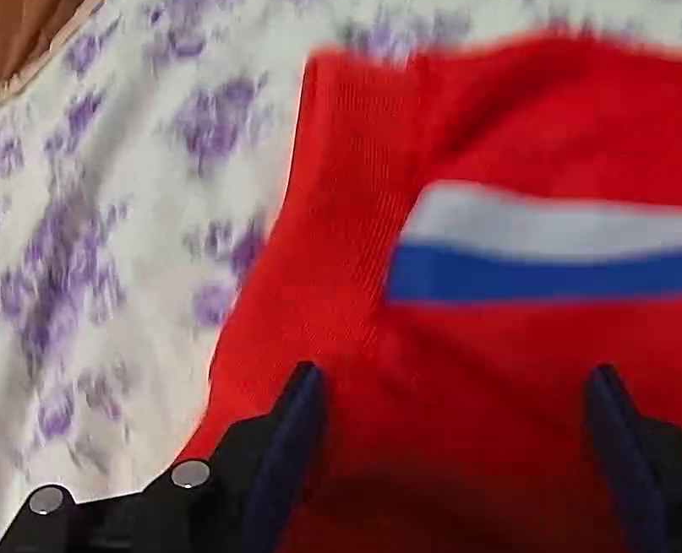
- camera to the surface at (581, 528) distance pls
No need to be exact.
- The camera is separated from the surface at (581, 528) by 4 inches.
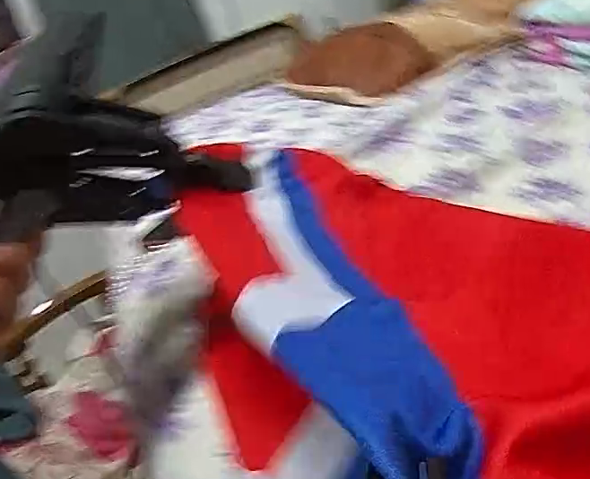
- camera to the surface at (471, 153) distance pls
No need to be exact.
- The camera is separated from the surface at (471, 153) by 18 inches.
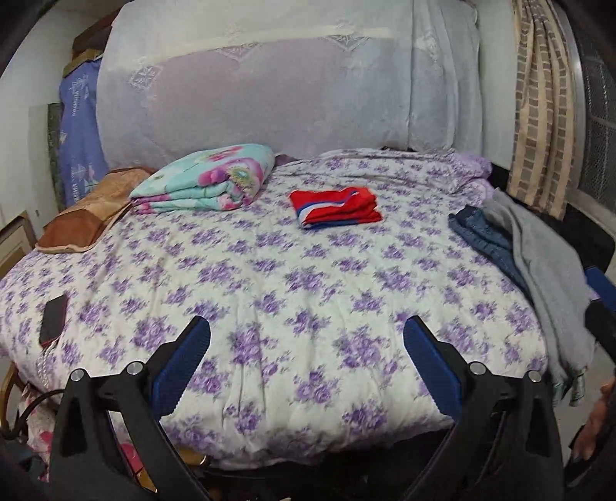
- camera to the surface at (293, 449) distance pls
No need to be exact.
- The camera is separated from the surface at (293, 449) by 7 inches.
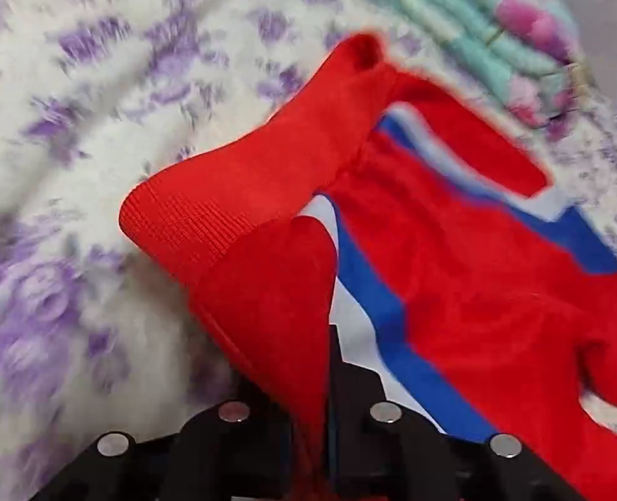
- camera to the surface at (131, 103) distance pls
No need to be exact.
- The camera is separated from the surface at (131, 103) by 7 inches.
